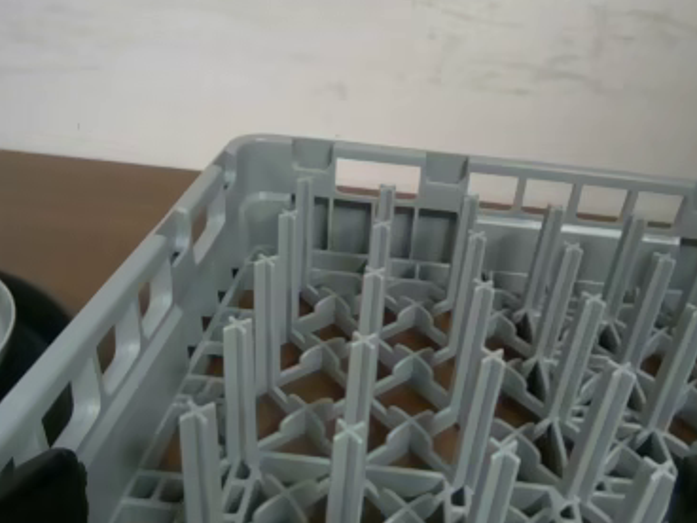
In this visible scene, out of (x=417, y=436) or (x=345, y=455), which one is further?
(x=417, y=436)

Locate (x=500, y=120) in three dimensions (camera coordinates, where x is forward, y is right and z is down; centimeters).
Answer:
(57.4, 14.5, -13.3)

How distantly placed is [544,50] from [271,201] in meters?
0.28

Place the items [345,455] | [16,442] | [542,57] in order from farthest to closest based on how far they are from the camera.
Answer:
[542,57] → [345,455] → [16,442]

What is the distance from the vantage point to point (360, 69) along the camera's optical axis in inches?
22.58

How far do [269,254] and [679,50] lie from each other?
392 mm

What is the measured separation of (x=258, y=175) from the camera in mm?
445

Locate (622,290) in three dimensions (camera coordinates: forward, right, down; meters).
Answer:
(0.413, 0.189, 0.020)

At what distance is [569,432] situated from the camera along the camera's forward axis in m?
0.32

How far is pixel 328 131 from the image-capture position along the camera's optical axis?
1.996 feet

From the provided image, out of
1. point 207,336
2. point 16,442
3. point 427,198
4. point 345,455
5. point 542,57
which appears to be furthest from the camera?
point 542,57

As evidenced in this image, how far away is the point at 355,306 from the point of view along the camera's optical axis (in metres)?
0.42

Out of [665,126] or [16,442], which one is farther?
[665,126]

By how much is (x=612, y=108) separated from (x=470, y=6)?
6.29 inches

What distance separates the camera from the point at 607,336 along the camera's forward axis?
41.1 centimetres

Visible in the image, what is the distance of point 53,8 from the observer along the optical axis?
586 millimetres

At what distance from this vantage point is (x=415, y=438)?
31.4 centimetres

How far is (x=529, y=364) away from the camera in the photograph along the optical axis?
371 millimetres

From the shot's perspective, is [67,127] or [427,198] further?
[67,127]

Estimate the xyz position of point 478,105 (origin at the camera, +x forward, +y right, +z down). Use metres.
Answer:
(0.571, 0.123, -0.147)

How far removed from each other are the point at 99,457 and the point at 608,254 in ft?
1.16

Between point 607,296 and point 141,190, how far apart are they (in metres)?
0.42

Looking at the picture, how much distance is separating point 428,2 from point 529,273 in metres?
0.26
